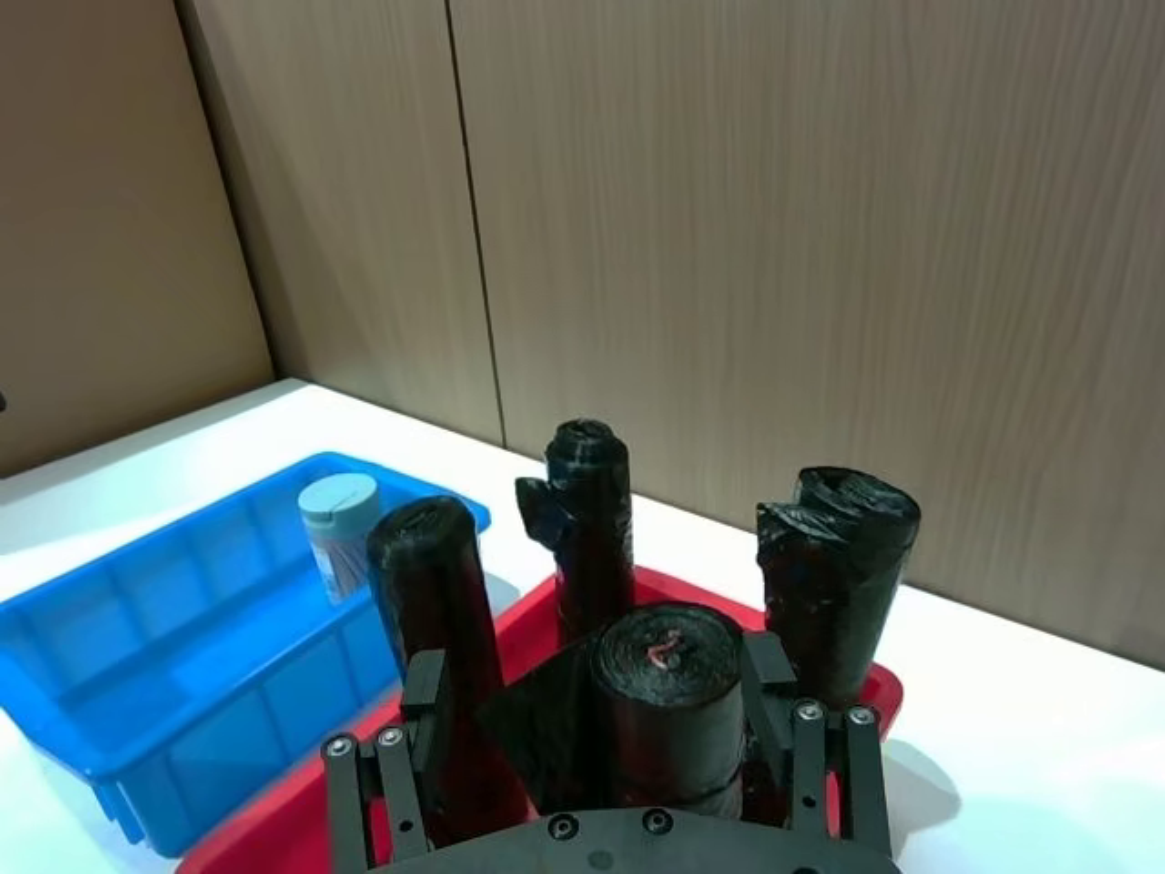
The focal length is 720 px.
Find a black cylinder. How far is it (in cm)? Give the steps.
Position in the image: (834, 547)
Edges: (757, 558), (889, 604)
Apparent span = √((889 − 757)² + (604 − 558)²) = 140 px
True span ≈ 5.0 cm
Depth = focal length × true span / apparent span = 720 × 5.0 / 140 = 25.7 cm
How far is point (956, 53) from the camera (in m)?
0.34
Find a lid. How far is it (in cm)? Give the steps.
Position in the image: (337, 505)
Edges: (299, 505), (379, 505)
Apparent span = 379 − 299 = 80 px
True span ≈ 4.9 cm
Depth = focal length × true span / apparent span = 720 × 4.9 / 80 = 44.1 cm
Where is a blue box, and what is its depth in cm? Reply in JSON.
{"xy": [184, 665], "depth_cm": 44.2}
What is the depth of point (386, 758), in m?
0.13
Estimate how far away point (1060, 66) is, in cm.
31.9
